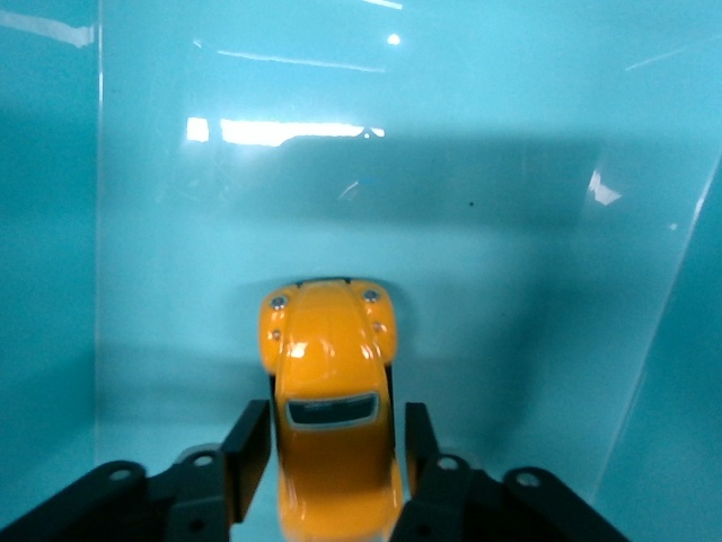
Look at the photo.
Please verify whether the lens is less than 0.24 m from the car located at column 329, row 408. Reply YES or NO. YES
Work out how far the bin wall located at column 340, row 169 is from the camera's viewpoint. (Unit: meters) approximately 0.158 m
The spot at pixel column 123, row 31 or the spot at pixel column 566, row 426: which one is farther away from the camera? the spot at pixel column 566, row 426
